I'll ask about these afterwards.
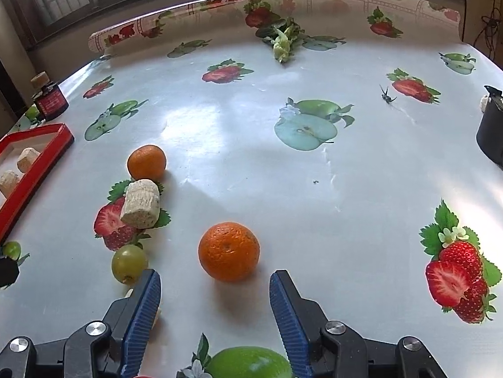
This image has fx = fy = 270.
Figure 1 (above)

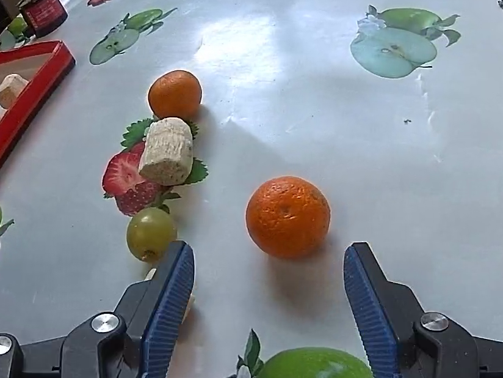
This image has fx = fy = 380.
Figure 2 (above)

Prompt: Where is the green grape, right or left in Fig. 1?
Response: Left.

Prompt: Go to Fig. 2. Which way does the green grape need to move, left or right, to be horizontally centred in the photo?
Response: Right.

